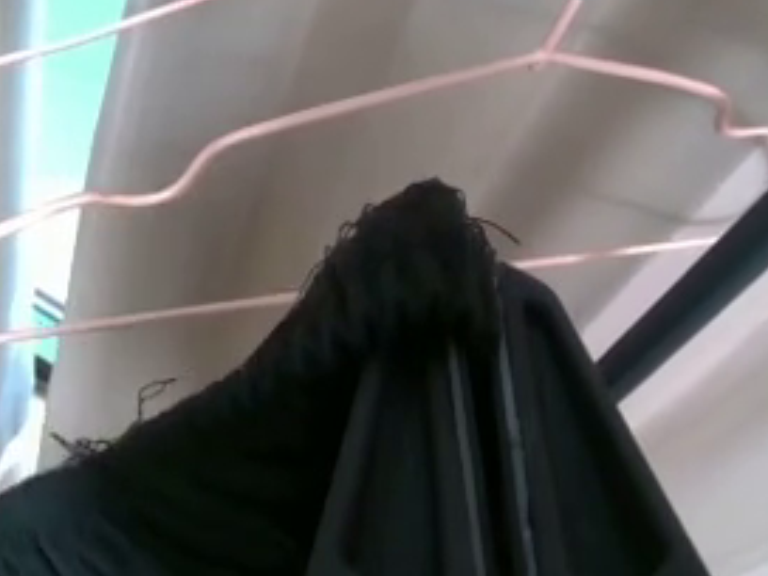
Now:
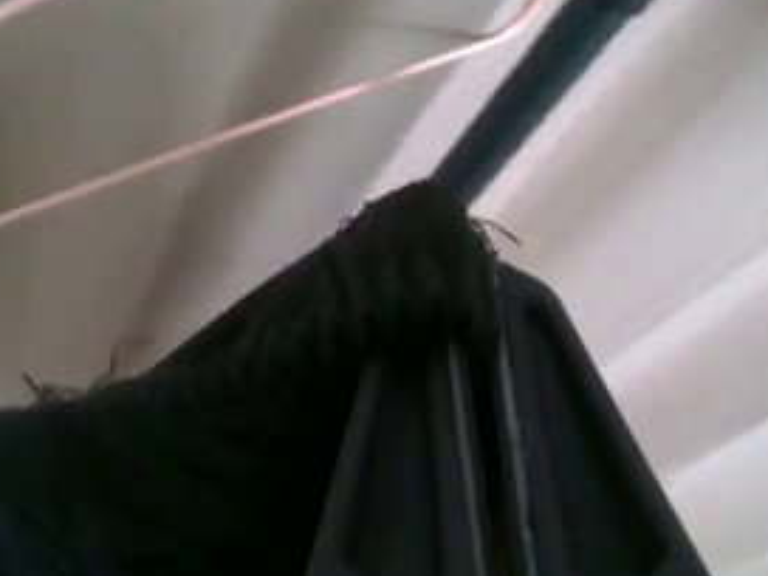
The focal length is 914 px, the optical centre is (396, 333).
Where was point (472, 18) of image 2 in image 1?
[699, 186]
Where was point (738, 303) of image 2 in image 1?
out of view
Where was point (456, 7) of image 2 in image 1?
[684, 174]
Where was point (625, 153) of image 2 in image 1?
out of view
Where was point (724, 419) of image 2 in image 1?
out of view
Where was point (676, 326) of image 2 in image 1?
out of view
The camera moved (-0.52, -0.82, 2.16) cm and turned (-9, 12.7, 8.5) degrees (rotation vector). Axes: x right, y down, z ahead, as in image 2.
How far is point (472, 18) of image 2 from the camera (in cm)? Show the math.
Same point in image 1: (699, 186)
Lens distortion: small
Without the rotation = (699, 186) rotated by (9, -12.7, -8.5) degrees = (459, 15)
Disparity in x = 459 - 472 = -13 px
Pixels from centre = 459 - 396 = 63 px
Depth = (focal length × move right - pixels from centre × move ahead) / disparity = (914 × (-0.52) - 63 × 2.16) / (-13) = (-475.28 - 136.08) / (-13) = -611.36 / (-13) = 47.0 cm
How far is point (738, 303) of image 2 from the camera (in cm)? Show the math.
Same point in image 1: out of view, so can't triangulate
Depth ≈ 60.5 cm
